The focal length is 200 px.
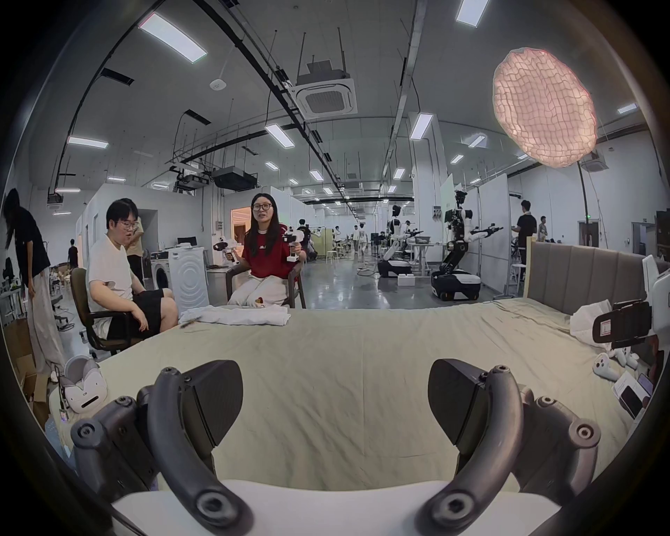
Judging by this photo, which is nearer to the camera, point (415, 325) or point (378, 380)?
point (378, 380)

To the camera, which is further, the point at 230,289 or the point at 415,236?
the point at 415,236

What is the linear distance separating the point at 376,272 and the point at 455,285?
2.413m

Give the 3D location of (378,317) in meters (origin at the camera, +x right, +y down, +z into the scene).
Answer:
(0.200, 0.229, 0.891)

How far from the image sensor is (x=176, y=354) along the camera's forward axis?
51.8 cm

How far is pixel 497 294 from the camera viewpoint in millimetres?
2294

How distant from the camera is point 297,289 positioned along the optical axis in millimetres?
1742

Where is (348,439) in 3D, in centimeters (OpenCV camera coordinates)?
(2.4, 32.0, 28.0)

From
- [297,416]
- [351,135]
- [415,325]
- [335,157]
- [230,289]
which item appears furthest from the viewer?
[335,157]

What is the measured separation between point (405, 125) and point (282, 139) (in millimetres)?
4086

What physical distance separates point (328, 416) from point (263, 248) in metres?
1.193

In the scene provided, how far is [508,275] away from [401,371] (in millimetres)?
2752

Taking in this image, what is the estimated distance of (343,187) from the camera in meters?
7.446

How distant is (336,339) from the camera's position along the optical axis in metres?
0.703

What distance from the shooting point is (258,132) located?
3.950 metres

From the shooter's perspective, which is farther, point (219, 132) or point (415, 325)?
point (219, 132)

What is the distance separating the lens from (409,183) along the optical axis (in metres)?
6.637

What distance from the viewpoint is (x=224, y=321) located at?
0.840 metres

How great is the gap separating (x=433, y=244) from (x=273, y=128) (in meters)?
4.330

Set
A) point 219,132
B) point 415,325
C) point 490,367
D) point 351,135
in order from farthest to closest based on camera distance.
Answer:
point 351,135, point 219,132, point 415,325, point 490,367

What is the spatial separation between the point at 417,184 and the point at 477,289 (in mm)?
4330

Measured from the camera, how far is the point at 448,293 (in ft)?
7.746

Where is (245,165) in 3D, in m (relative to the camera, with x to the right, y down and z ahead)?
(-3.390, -3.885, 6.323)
